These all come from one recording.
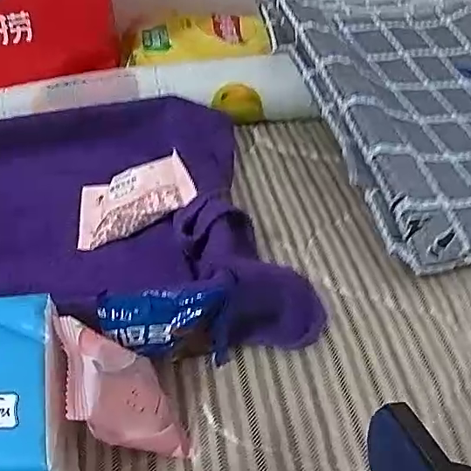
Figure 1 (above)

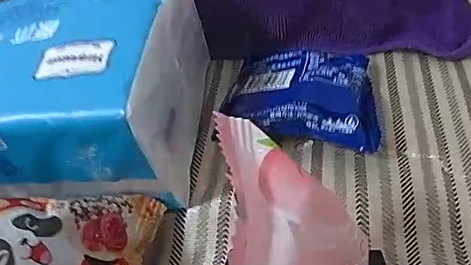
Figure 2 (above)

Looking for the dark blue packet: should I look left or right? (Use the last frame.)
Right.

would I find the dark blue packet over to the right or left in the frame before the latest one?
Left.

